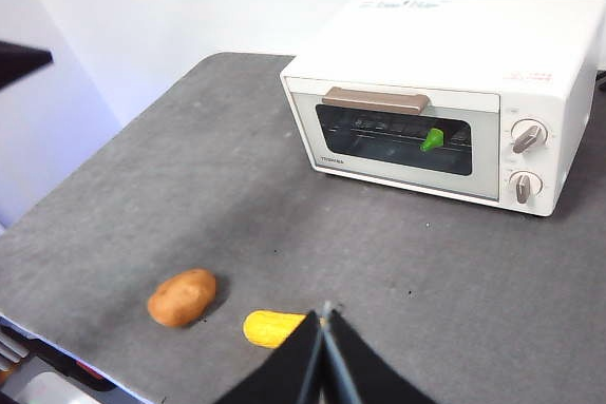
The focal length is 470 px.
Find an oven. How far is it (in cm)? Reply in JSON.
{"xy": [443, 93], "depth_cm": 53.7}
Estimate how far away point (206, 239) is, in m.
0.758
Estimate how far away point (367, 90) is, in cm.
58.5
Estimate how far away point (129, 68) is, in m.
1.463
